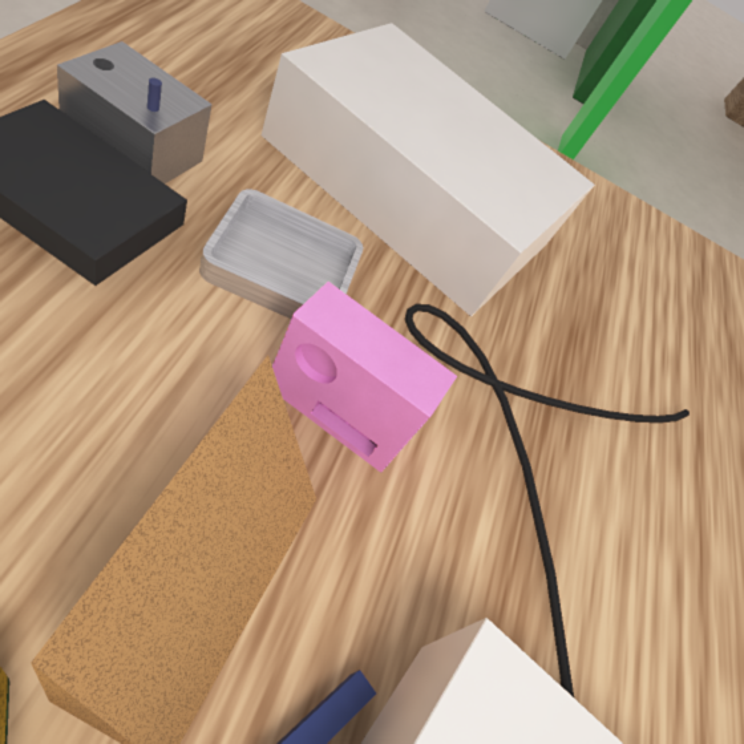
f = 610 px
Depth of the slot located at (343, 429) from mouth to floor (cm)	0.8
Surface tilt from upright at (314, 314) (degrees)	90
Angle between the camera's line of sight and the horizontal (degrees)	50
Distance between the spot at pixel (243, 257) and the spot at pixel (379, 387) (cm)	13.8
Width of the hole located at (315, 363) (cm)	2.4
